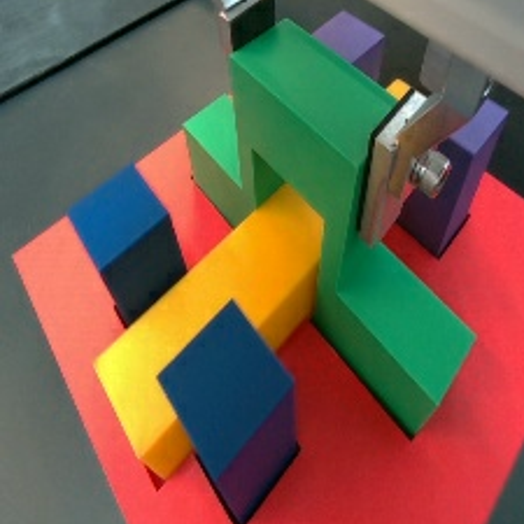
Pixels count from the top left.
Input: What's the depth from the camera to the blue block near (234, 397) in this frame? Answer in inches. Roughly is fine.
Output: 4 inches.
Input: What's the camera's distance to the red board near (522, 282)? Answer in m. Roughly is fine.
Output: 0.19 metres.
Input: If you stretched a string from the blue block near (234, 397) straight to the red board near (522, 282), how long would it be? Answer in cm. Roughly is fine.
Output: 16 centimetres.
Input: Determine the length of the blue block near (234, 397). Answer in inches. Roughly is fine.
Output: 2 inches.
